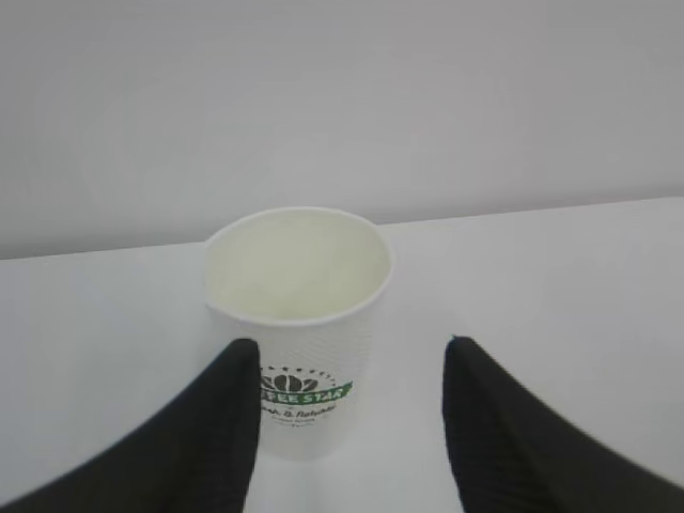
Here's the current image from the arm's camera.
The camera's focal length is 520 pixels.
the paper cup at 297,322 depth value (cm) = 20.4
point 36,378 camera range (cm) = 32.5
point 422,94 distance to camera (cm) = 42.1
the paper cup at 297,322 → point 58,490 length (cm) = 13.9
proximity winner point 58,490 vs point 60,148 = point 58,490
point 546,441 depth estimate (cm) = 7.6
